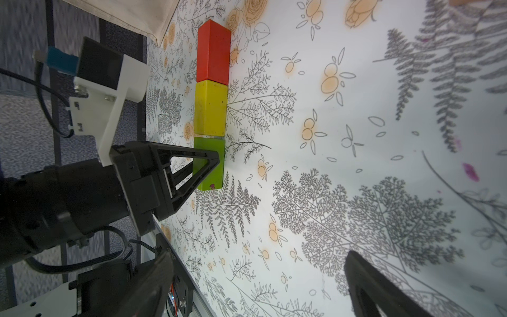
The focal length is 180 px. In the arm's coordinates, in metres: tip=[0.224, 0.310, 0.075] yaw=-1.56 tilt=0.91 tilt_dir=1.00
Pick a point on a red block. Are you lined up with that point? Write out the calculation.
Red block: pixel (214, 40)
Going straight down, the gripper lands at: (318, 228)
Offset right in the image: about -0.116 m
Offset up in the image: about 0.177 m
Image right, in the arm's axes = (cos(yaw), sin(yaw)) = (cos(-1.56), sin(-1.56)) = (0.011, -1.000)
Image up, in the arm's axes = (-sin(yaw), cos(yaw)) = (1.000, 0.011)
Move = offset right * image right + offset up * image up = -0.116 * (0.011, -1.000) + 0.177 * (1.000, 0.011) = (0.176, 0.118) m
Goal = tip + move = (0.224, 0.310) + (0.176, 0.118) = (0.400, 0.428) m
Distance to move = sqrt(0.176^2 + 0.118^2) = 0.212 m
Lined up (within 0.02 m)? 0.212 >= 0.02, so no
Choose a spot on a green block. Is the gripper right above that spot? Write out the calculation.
Green block: pixel (215, 144)
Going straight down, the gripper lands at: (318, 228)
Offset right in the image: about -0.130 m
Offset up in the image: about 0.066 m
Image right, in the arm's axes = (cos(yaw), sin(yaw)) = (cos(-1.56), sin(-1.56)) = (0.011, -1.000)
Image up, in the arm's axes = (-sin(yaw), cos(yaw)) = (1.000, 0.011)
Move = offset right * image right + offset up * image up = -0.130 * (0.011, -1.000) + 0.066 * (1.000, 0.011) = (0.065, 0.131) m
Goal = tip + move = (0.224, 0.310) + (0.065, 0.131) = (0.289, 0.441) m
Distance to move = sqrt(0.065^2 + 0.131^2) = 0.146 m
Lined up (within 0.02 m)? 0.146 >= 0.02, so no
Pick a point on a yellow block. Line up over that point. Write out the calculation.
Yellow block: pixel (210, 90)
Going straight down, the gripper lands at: (318, 228)
Offset right in the image: about -0.123 m
Offset up in the image: about 0.125 m
Image right, in the arm's axes = (cos(yaw), sin(yaw)) = (cos(-1.56), sin(-1.56)) = (0.011, -1.000)
Image up, in the arm's axes = (-sin(yaw), cos(yaw)) = (1.000, 0.011)
Move = offset right * image right + offset up * image up = -0.123 * (0.011, -1.000) + 0.125 * (1.000, 0.011) = (0.124, 0.124) m
Goal = tip + move = (0.224, 0.310) + (0.124, 0.124) = (0.348, 0.434) m
Distance to move = sqrt(0.124^2 + 0.124^2) = 0.175 m
Lined up to begin with (within 0.02 m)? 0.175 >= 0.02, so no
